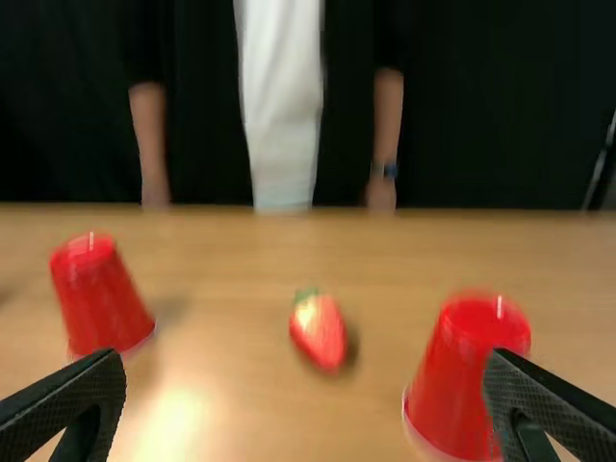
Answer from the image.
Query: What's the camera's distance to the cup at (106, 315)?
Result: Looks like 0.381 m.
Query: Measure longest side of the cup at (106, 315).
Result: Maybe 0.128 m.
